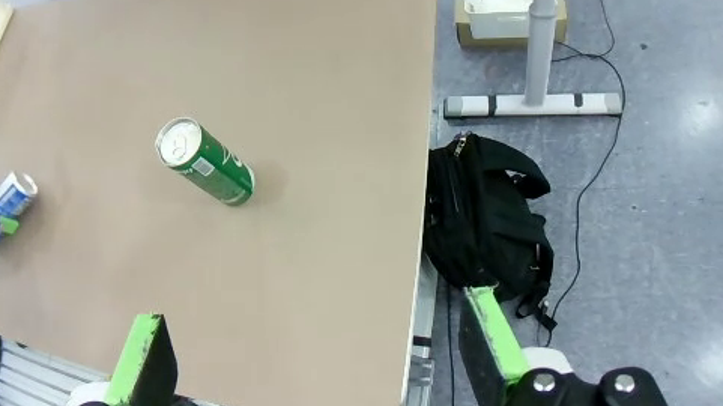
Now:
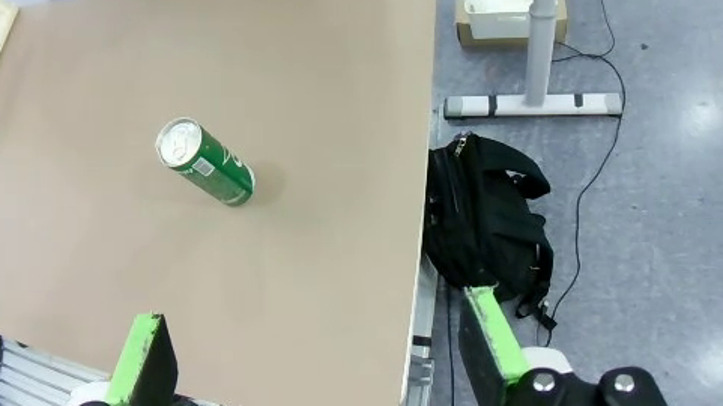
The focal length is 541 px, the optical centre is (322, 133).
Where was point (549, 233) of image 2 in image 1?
[549, 233]
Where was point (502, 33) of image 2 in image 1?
[502, 33]
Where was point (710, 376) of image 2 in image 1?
[710, 376]
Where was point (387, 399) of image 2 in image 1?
[387, 399]
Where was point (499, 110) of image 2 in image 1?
[499, 110]
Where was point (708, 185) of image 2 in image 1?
[708, 185]
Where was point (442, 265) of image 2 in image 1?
[442, 265]
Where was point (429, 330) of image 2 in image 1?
[429, 330]
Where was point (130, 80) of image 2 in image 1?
[129, 80]
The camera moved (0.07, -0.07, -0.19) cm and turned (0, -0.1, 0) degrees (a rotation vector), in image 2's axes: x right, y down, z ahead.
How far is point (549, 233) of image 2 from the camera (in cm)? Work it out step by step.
Match in image 1: (549, 233)
Lens distortion: too large to triangulate
Depth by eye ≈ 133.8 cm
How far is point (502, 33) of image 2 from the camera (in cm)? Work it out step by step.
Match in image 1: (502, 33)
Lens distortion: too large to triangulate
Depth by eye ≈ 154.1 cm
